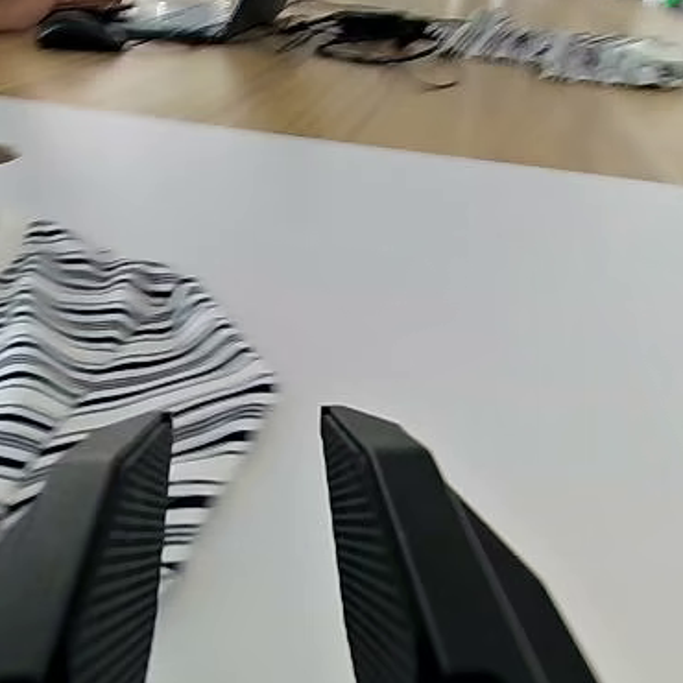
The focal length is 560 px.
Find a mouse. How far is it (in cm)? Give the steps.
Pixel: (71, 30)
Opposite edges: (37, 30), (111, 30)
Size in pixels = 111 - 37 = 74 px
True size ≈ 7.9 cm
Distance = focal length × true size / size in pixels = 560 × 7.9 / 74 = 59.8 cm
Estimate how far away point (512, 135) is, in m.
0.43
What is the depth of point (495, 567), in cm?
6.2
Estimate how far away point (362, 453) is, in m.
0.08
